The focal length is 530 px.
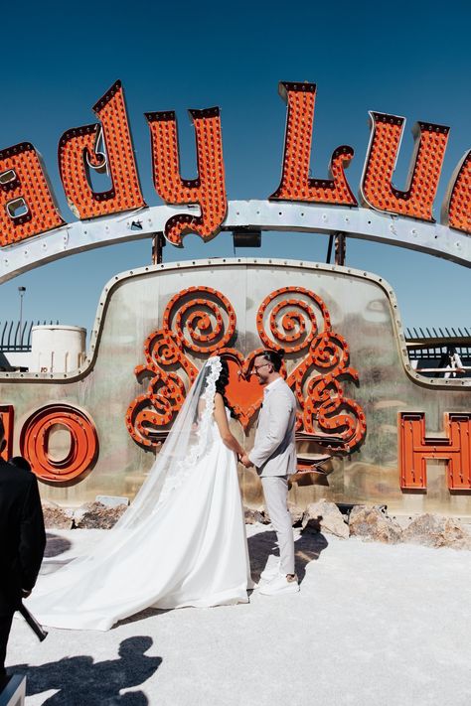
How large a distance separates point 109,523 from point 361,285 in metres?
4.97

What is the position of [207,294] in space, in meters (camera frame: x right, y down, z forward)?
(-0.43, -0.89, 8.00)

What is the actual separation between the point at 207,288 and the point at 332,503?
359cm

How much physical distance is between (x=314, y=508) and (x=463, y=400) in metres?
2.69

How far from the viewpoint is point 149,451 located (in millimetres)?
7754

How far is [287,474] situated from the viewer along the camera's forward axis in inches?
193

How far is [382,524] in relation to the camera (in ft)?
22.1

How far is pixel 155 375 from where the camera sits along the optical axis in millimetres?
7844

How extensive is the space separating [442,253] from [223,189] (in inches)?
147

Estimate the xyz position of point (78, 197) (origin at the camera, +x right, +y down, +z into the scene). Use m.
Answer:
(-2.61, -2.59, 8.73)

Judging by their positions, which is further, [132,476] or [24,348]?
[24,348]

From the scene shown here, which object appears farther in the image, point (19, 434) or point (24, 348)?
point (24, 348)

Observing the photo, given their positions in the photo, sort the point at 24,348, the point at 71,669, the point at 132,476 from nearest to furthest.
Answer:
the point at 71,669 → the point at 132,476 → the point at 24,348

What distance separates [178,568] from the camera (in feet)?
13.9

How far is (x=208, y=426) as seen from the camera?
189 inches

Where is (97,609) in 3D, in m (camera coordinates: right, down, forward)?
(-1.03, 1.93, 3.96)

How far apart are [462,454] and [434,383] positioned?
3.48ft

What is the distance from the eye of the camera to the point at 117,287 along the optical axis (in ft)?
26.7

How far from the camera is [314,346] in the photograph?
25.7ft

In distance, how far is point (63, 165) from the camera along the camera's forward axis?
874 cm

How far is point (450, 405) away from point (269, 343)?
2764 millimetres

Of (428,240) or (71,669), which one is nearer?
(71,669)

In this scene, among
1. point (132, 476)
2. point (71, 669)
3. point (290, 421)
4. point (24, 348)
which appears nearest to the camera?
point (71, 669)
